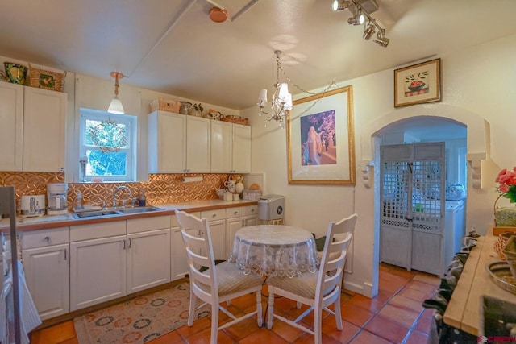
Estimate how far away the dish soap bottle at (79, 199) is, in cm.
270.1
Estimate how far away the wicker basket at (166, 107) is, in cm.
313.3
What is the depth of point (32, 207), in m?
2.324
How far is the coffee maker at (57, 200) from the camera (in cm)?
244.1
